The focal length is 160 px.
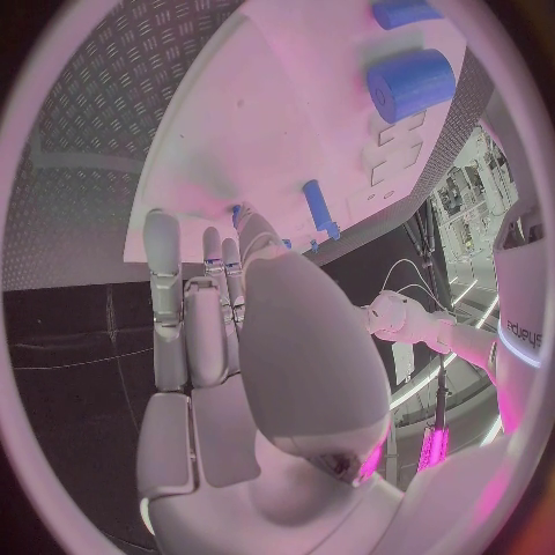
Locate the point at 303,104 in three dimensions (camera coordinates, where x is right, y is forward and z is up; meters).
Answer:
(0.021, 0.078, 0.091)

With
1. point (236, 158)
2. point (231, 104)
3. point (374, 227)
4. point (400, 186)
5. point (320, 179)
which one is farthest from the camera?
point (374, 227)

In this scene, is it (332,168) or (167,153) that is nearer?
(167,153)

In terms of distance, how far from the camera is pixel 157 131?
6.5 centimetres

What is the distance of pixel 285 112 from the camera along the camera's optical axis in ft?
0.266

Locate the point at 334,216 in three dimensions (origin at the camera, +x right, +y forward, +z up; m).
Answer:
(0.112, 0.258, 0.086)

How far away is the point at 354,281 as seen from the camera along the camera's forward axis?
72.9 cm

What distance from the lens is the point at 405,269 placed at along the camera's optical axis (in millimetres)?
645

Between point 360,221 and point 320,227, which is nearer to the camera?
point 320,227

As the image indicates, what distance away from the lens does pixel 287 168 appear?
0.423 feet

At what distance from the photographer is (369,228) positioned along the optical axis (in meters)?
0.427

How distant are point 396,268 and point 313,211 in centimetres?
79.6

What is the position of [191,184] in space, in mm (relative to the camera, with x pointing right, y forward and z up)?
(-63, 105, 58)

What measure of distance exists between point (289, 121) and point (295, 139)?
0.052 ft

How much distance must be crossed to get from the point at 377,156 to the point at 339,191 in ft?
0.240

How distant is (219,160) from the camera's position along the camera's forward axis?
9.8 centimetres

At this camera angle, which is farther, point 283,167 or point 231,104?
point 283,167

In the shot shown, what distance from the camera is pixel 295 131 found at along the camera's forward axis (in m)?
0.096

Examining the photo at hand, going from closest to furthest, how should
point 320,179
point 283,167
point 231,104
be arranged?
point 231,104, point 283,167, point 320,179

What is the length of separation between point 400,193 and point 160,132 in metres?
0.387

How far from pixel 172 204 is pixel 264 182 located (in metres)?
0.084

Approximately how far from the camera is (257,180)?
13.2 cm

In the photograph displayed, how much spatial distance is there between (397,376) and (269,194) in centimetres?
134.2
